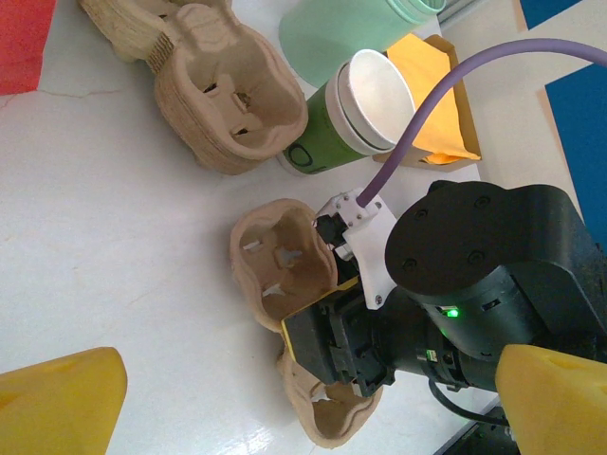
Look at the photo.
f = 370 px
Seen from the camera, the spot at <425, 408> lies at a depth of 0.46 metres.
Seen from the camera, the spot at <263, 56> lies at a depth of 0.31 metres.
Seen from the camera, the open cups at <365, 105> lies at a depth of 0.31 metres.
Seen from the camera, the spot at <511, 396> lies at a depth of 0.09 metres.
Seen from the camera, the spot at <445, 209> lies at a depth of 0.16 metres.
